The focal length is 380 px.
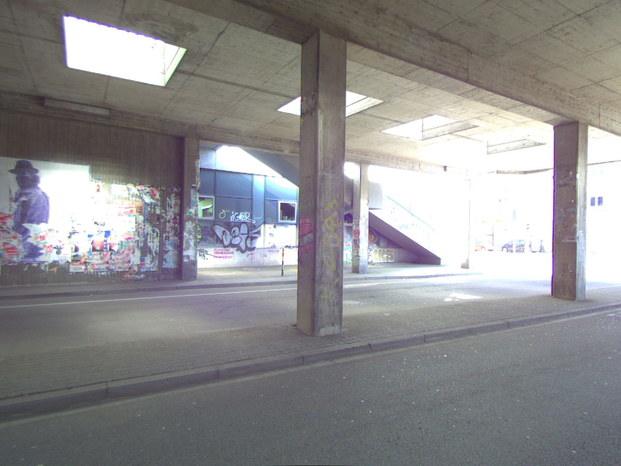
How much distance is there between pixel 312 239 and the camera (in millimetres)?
5218

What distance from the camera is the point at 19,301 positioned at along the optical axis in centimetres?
839

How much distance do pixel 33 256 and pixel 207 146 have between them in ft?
25.7

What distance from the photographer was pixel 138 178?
38.7ft

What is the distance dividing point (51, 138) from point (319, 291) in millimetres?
9655

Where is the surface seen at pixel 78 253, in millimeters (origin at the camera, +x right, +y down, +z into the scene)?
(-6629, 569, 10999)

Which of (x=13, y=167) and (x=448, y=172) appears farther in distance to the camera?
(x=448, y=172)

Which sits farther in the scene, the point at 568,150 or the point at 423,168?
the point at 423,168

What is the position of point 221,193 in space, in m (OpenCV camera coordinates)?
(-3.87, -1.66, 16.66)

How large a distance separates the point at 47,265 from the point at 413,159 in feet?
47.3

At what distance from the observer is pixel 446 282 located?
12.4 m

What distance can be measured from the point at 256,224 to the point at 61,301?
32.3ft

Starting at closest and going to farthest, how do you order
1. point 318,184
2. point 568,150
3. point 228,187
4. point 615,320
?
point 318,184 < point 615,320 < point 568,150 < point 228,187

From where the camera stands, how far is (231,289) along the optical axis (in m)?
10.4

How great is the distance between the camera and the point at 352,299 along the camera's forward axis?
875 cm

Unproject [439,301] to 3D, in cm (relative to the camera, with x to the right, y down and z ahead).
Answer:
(269, 139, 795)

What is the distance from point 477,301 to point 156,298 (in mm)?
7114

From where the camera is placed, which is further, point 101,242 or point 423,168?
point 423,168

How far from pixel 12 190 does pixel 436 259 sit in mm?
18662

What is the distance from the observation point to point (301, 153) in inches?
216

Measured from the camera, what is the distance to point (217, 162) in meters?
16.5

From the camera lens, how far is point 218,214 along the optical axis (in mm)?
16642

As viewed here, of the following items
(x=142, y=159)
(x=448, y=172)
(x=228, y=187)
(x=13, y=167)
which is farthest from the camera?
(x=448, y=172)
